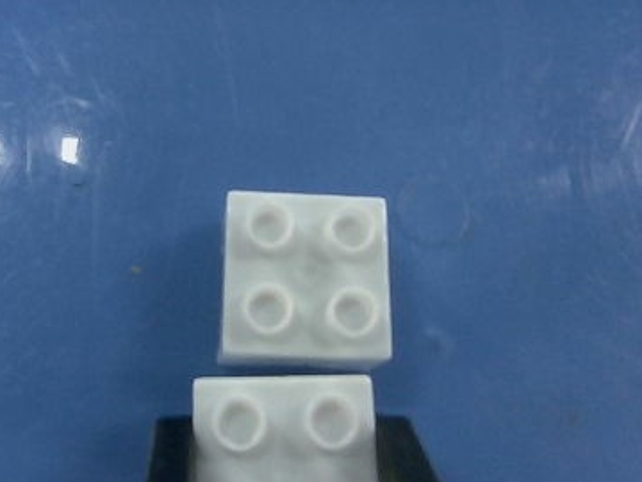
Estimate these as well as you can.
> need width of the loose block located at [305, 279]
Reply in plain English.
The loose block located at [305, 279]: about 32 mm.
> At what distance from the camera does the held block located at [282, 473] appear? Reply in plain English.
Looks like 138 mm.
